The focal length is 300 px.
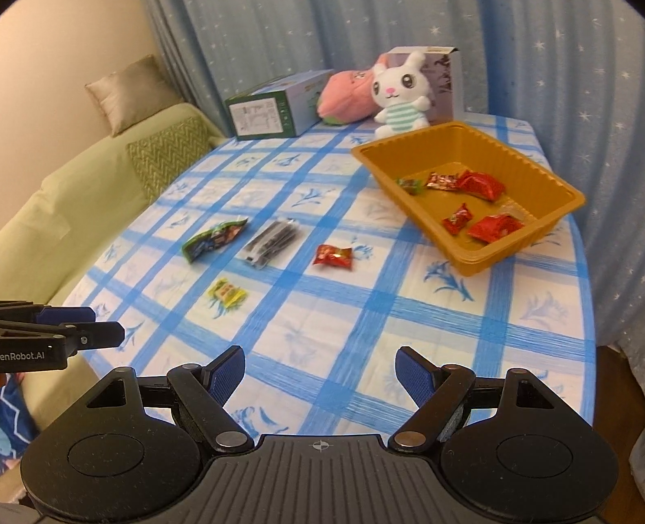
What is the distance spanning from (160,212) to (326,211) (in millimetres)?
381

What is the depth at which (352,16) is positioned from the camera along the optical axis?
27.50 inches

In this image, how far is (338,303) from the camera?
325mm

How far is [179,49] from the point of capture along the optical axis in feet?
4.005

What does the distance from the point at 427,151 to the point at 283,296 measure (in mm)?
327

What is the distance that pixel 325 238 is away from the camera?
0.408m

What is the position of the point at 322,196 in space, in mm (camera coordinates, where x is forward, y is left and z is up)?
(485, 1, 106)

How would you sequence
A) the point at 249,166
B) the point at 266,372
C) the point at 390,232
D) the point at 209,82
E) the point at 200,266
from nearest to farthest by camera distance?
the point at 266,372 < the point at 390,232 < the point at 200,266 < the point at 249,166 < the point at 209,82

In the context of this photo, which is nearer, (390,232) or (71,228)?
(390,232)

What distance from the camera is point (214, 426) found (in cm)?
5.9

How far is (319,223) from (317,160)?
0.203 m

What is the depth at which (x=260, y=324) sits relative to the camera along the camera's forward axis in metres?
0.326

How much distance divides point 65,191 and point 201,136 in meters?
0.737

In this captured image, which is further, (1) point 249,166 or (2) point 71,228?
(2) point 71,228

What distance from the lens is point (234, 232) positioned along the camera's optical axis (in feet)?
1.456

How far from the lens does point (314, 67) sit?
91.2cm

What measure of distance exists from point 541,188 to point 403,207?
7.80 inches

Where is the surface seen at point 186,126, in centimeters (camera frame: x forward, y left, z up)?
(129.5, 66.2, 67.7)

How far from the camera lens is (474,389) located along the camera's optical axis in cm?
8.0

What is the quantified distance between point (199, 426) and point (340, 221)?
386mm

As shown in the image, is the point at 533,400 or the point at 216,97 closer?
the point at 533,400

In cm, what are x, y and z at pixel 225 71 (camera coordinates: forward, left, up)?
(124.3, 47.3, 94.7)

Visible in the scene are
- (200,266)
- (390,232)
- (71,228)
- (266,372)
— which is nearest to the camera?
(266,372)
